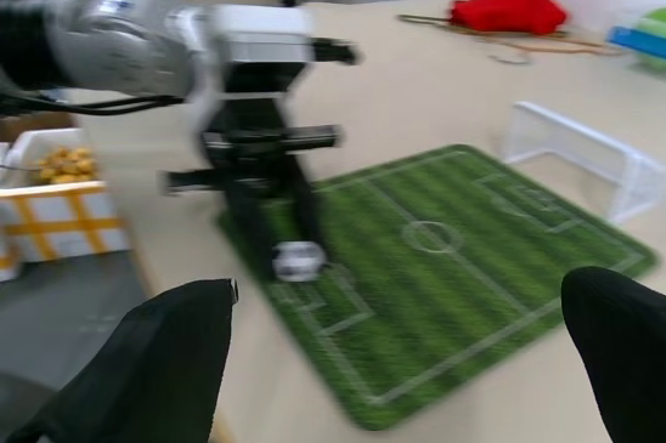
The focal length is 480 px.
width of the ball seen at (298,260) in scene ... 28mm.
